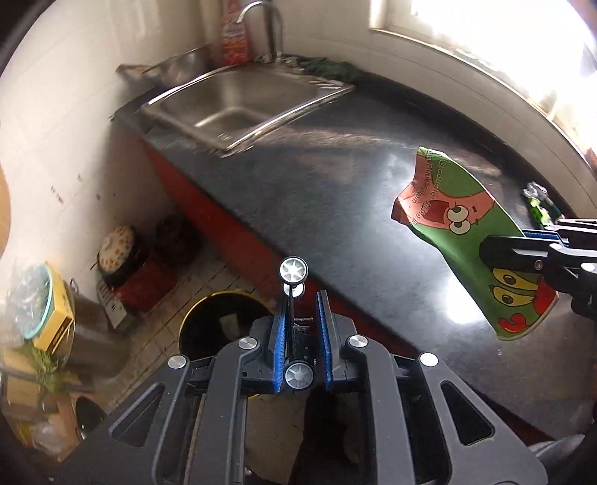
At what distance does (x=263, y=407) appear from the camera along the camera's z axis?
0.736m

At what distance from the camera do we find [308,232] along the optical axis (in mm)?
252

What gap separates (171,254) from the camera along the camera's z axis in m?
0.946

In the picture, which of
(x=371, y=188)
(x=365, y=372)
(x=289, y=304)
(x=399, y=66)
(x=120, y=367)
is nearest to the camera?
(x=365, y=372)

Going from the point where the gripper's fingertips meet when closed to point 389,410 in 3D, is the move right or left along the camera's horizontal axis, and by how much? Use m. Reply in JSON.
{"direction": "right", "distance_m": 0.024}

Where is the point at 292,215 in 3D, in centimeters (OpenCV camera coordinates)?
(-0.8, -3.1, 26.3)

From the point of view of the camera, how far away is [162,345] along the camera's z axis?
0.852 metres

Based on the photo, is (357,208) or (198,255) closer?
(357,208)

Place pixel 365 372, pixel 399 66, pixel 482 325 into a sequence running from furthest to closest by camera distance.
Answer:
pixel 399 66, pixel 482 325, pixel 365 372

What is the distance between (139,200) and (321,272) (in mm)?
1011

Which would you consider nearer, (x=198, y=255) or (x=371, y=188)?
(x=371, y=188)

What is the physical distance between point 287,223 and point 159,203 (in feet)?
3.230

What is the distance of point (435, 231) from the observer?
0.372ft

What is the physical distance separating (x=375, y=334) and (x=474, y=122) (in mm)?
531

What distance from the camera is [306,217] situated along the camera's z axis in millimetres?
262

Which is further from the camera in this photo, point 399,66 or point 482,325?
point 399,66

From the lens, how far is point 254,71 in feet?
1.854

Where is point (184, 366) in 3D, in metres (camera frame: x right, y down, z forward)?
(-0.039, 0.042, 0.062)

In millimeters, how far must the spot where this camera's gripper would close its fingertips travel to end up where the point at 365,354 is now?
65

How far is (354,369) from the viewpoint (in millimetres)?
69

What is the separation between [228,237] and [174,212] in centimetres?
68.0

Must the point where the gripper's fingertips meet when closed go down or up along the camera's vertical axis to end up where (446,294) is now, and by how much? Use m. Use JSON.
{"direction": "down", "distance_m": 0.023}

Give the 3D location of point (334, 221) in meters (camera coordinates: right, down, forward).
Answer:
(0.039, -0.024, 0.259)

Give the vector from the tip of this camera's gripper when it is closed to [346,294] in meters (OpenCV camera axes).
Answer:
(0.046, 0.016, 0.085)

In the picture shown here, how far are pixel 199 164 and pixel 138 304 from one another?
897mm

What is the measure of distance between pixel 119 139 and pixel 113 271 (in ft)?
1.721

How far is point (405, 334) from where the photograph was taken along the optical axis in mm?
192
